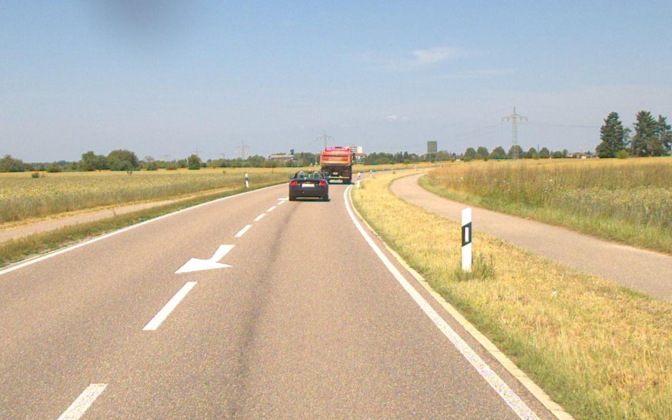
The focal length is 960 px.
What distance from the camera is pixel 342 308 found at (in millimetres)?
10376

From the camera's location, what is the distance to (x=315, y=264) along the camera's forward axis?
15.1 m

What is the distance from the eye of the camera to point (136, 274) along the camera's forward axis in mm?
13414

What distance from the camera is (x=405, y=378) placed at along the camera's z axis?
7069 mm

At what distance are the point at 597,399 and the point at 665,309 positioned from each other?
4596mm

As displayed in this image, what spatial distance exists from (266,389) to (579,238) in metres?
17.4

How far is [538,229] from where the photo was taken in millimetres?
26271

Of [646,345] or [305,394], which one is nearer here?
[305,394]

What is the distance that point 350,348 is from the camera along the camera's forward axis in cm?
819

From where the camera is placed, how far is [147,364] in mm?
7389

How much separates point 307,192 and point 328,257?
82.3 feet

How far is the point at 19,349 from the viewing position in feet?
25.9

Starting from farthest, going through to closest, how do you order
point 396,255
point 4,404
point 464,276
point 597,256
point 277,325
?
point 597,256 > point 396,255 > point 464,276 > point 277,325 > point 4,404

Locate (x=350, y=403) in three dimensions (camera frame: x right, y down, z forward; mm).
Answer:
(91, 1202, 6283)

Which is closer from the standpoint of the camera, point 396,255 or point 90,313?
point 90,313

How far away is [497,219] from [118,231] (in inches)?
552

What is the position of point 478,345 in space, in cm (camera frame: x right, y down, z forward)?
(125, 113, 845)

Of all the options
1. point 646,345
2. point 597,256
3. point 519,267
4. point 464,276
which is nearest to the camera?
point 646,345

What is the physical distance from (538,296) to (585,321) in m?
1.58

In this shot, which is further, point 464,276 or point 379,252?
point 379,252

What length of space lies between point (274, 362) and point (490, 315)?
2.96 meters

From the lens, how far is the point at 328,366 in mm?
7430

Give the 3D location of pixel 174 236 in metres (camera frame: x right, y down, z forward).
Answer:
(-3.46, 0.54, 20.44)
